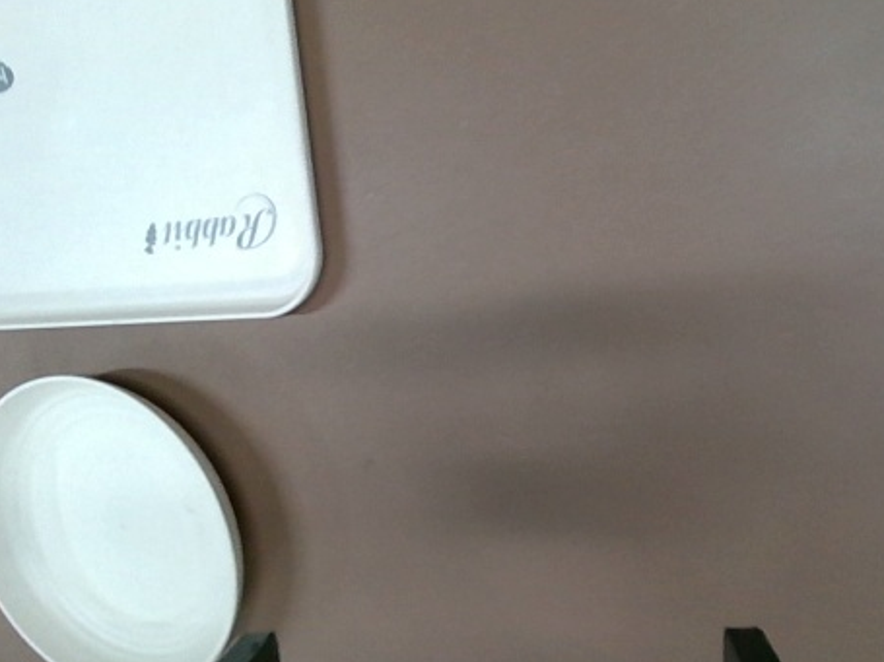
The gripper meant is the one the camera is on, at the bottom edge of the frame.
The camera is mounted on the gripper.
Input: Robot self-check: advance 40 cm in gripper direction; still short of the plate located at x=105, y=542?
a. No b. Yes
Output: a. No
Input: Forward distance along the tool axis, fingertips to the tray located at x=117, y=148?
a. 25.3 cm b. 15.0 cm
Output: a. 25.3 cm
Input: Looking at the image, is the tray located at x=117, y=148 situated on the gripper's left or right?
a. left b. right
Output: a. left
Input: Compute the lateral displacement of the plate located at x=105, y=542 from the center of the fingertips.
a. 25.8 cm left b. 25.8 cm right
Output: a. 25.8 cm left
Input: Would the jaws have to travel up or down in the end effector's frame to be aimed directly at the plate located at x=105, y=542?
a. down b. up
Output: a. down
